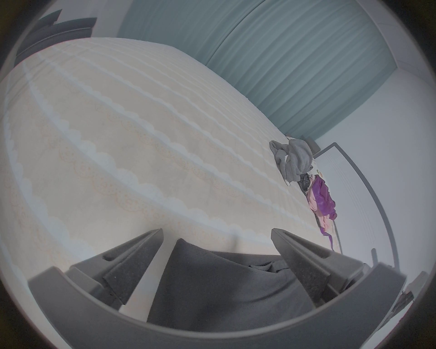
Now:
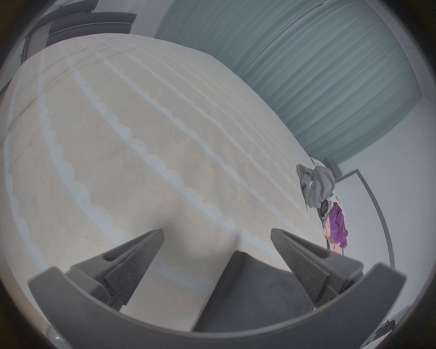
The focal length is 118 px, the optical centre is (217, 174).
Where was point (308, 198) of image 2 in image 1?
[285, 172]
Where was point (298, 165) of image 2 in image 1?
[270, 142]
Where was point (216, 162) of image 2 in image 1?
[158, 139]
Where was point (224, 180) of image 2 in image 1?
[167, 158]
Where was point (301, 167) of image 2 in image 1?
[275, 143]
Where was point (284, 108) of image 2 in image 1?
[254, 91]
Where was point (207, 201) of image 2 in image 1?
[143, 182]
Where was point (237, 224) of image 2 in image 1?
[186, 206]
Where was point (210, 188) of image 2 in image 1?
[148, 168]
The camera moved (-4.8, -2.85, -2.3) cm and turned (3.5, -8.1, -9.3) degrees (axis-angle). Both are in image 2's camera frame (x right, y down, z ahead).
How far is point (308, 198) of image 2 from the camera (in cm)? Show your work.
Same point in image 1: (285, 172)
Lens distortion: too large to triangulate
Depth ≈ 34.1 cm
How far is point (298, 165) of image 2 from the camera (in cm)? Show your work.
Same point in image 1: (270, 142)
Lens distortion: too large to triangulate
Depth ≈ 46.3 cm
